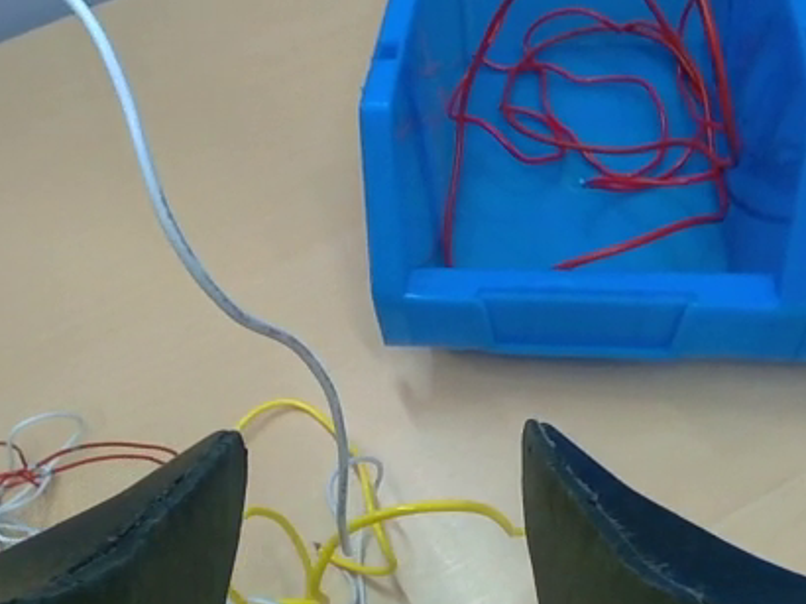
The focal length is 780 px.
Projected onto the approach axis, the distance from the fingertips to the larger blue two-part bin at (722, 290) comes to 3.9 in.
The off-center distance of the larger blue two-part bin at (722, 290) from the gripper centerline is 4.4 in right.
